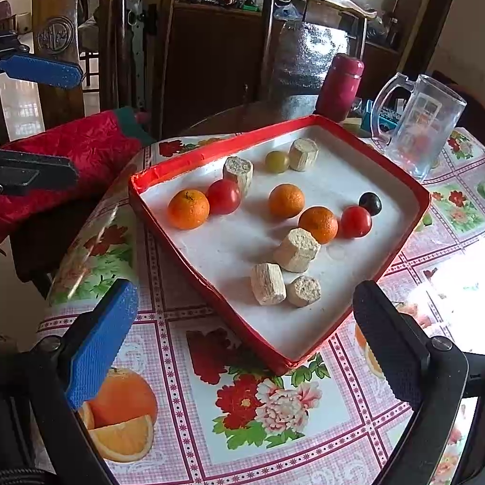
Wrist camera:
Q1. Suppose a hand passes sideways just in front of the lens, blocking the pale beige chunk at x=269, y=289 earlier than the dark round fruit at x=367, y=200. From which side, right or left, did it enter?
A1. Left

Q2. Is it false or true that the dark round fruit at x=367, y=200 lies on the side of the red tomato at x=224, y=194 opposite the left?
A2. True

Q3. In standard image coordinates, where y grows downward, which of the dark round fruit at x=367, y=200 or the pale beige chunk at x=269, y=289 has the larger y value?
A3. The pale beige chunk

